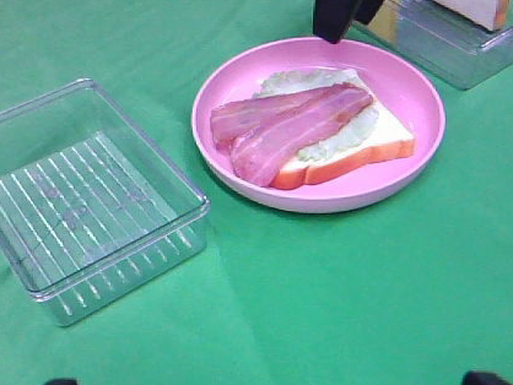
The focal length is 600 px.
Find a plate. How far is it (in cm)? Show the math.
Location: (405, 90)
Edges: (192, 125), (444, 125)
Size in the image = 444 - 192 = 252 px
Real size ≈ 20.8 cm
Depth = focal length · real size / size in the image = 600 · 20.8 / 252 = 49.5 cm
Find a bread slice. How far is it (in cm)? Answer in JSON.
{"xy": [489, 15], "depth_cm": 61.4}
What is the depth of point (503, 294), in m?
0.429
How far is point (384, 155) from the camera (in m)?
0.501
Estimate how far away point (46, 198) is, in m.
0.500
